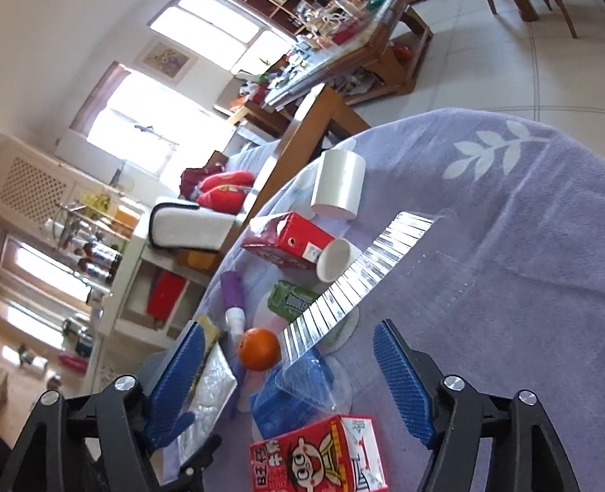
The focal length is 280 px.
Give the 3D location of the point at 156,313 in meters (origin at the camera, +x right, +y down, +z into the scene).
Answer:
(-0.650, 0.297, 1.120)

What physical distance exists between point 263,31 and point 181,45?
126.4cm

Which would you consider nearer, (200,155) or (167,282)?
(167,282)

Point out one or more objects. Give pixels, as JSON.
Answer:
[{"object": "clear plastic tray", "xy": [376, 279]}, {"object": "blue packet", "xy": [284, 402]}]

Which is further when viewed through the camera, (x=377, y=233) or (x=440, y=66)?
(x=440, y=66)

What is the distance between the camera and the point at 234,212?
112.8cm

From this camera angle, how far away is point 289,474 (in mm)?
130

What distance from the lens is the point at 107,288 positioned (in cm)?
102.0

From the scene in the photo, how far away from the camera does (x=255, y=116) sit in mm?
2743

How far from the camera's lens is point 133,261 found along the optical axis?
0.980m

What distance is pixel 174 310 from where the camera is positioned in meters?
1.142

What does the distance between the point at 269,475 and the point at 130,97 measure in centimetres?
381.7

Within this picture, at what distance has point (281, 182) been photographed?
963 millimetres

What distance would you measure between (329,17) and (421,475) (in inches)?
96.58

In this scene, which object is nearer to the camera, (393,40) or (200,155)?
(393,40)

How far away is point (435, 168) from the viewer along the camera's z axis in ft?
0.702

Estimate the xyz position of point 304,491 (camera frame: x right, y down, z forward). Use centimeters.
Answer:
(0.4, 13.8, 11.6)

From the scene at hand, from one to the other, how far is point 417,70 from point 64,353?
3962mm
